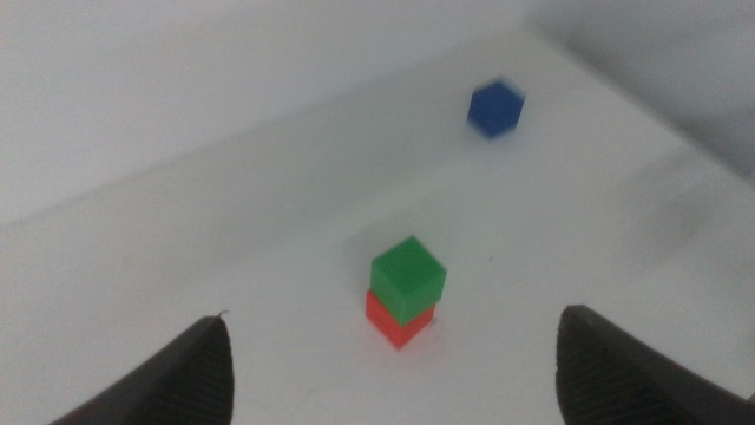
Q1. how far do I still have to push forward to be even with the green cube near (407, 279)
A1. 0.316 metres

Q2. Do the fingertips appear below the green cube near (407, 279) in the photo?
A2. yes

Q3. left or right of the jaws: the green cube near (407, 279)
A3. right

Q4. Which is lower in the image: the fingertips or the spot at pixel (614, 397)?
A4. the spot at pixel (614, 397)

